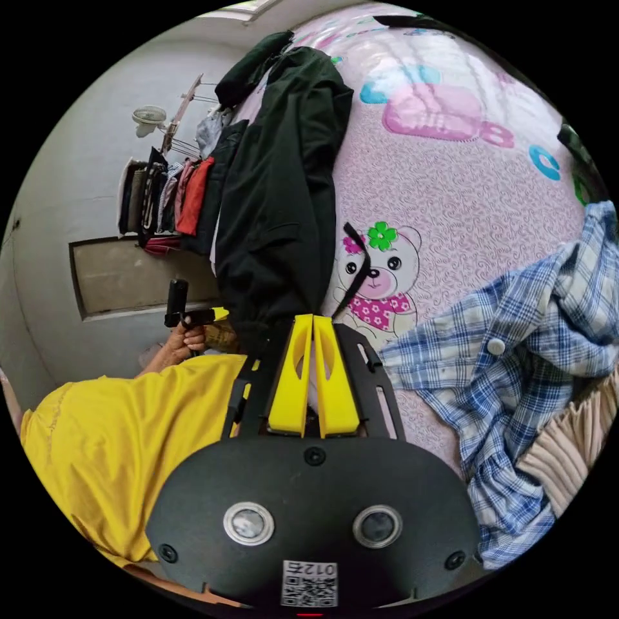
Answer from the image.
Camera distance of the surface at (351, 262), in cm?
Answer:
About 22.0cm from the camera.
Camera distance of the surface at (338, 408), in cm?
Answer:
About 6.3cm from the camera.
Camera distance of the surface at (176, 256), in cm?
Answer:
About 175.8cm from the camera.
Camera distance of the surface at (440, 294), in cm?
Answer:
About 15.1cm from the camera.
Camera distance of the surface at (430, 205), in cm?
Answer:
About 14.6cm from the camera.
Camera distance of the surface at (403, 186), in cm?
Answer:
About 16.1cm from the camera.
